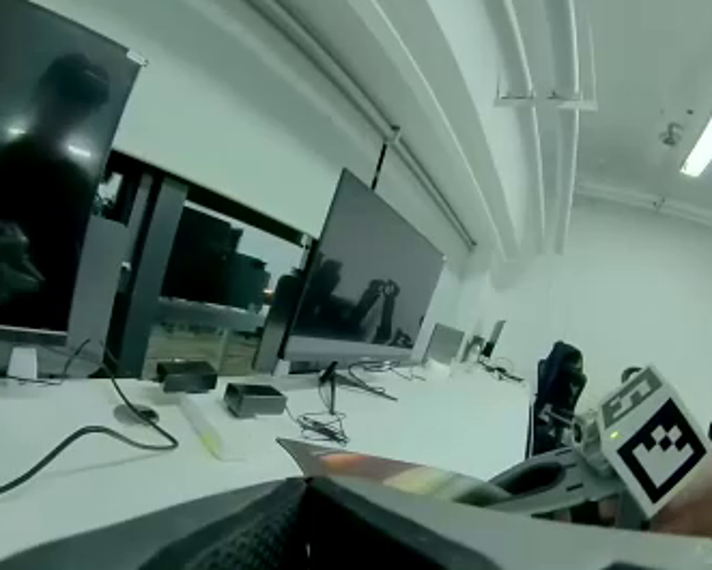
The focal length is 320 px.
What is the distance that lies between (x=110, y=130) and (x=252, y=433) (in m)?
0.432

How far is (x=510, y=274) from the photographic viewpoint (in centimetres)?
364.0

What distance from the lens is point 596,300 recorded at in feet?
10.302

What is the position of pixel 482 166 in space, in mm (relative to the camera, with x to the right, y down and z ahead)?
(781, -723, 1941)

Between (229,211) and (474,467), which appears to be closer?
(474,467)

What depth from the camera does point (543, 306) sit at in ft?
11.133

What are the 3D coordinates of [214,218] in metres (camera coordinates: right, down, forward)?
(-0.396, -0.197, 0.861)

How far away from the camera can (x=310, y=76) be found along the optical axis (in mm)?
1019

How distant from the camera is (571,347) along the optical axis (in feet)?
8.814

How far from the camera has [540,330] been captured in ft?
10.974

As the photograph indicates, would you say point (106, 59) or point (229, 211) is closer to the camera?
point (106, 59)

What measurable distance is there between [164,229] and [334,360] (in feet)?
1.786

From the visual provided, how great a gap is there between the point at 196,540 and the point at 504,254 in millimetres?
3823

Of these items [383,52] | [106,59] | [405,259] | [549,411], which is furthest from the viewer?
[549,411]

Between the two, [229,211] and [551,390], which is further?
[551,390]

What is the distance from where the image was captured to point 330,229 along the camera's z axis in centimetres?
58.3

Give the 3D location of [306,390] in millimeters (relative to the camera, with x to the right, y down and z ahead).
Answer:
(-116, 255, 750)

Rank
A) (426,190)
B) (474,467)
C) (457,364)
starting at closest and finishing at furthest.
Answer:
(474,467) → (426,190) → (457,364)

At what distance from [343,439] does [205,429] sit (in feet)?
0.843

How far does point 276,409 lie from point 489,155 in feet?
6.174

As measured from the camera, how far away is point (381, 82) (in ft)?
3.773

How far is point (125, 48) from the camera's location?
29.1 centimetres

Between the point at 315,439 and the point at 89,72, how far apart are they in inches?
24.25
